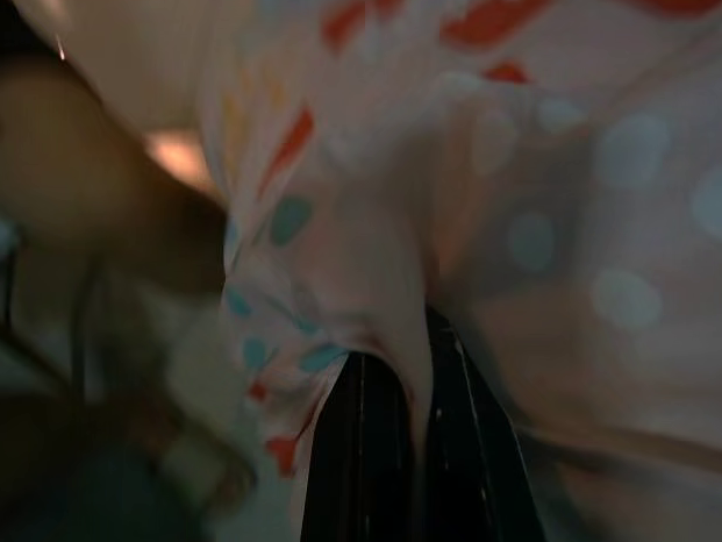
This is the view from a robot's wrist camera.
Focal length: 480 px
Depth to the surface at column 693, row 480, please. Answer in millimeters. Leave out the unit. 73
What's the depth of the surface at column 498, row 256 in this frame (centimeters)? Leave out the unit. 9.1
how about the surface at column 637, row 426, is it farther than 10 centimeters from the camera no
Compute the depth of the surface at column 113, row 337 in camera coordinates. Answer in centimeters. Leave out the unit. 91.6
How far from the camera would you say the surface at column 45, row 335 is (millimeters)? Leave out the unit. 928
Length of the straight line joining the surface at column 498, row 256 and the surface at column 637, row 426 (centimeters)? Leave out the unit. 3.7
